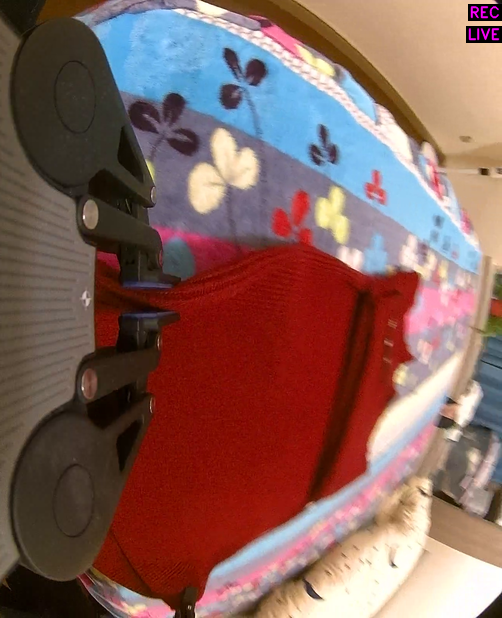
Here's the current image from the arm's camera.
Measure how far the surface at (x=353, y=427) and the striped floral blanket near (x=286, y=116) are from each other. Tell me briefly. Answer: About 44.9cm.
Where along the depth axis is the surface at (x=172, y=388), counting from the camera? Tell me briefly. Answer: I'd say 23.0cm.
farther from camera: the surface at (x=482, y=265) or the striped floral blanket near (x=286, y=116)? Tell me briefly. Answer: the surface at (x=482, y=265)
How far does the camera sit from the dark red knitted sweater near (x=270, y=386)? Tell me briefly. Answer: 29.8cm, roughly.
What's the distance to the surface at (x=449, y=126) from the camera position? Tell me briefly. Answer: That's 121.3cm.
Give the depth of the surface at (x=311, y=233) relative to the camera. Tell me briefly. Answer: Maybe 30.6cm.
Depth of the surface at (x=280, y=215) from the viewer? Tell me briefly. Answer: It's about 27.4cm away.
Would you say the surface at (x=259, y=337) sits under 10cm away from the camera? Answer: no
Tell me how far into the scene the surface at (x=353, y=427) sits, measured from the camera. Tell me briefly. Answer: It's about 41.3cm away.
